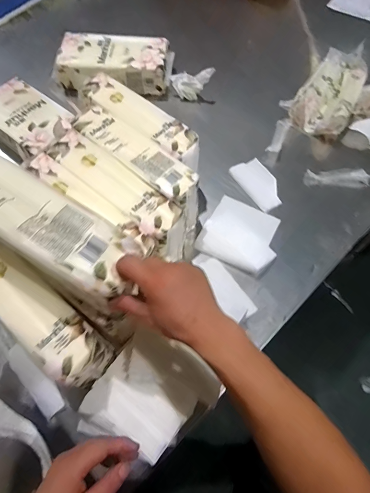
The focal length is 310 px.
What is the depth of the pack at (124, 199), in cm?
66.9
